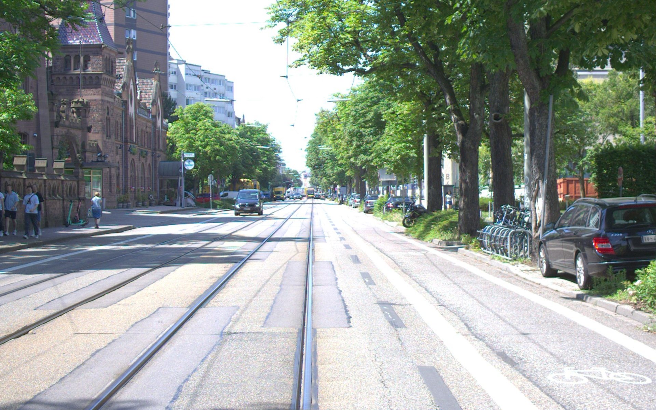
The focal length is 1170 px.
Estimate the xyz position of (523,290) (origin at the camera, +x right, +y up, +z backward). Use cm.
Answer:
(308, -138, -1819)

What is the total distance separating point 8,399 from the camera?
27.7 ft

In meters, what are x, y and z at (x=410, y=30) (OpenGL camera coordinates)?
(2.74, 5.45, -37.64)

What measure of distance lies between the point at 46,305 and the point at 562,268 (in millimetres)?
9597

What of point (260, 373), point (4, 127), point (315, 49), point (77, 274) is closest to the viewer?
point (260, 373)

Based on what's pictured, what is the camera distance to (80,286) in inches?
731

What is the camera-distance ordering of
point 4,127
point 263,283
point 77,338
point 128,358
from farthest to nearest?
1. point 4,127
2. point 263,283
3. point 77,338
4. point 128,358

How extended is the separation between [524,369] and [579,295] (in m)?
7.72

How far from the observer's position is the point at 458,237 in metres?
35.9

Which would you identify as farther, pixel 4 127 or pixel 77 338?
pixel 4 127

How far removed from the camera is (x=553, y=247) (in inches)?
846

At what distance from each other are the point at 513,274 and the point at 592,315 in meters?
7.50

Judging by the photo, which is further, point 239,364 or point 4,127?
point 4,127

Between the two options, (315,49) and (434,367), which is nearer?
(434,367)

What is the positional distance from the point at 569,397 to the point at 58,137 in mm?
60168

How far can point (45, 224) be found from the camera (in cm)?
4030

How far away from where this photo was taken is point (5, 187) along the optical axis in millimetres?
38504

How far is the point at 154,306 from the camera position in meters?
15.2

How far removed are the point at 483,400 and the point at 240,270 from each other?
14.2 meters

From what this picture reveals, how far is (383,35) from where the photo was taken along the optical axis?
44.7 m

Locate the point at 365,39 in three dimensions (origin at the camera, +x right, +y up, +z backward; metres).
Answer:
(1.37, 5.51, -40.13)

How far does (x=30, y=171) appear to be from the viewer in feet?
147

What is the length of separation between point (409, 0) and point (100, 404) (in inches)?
930
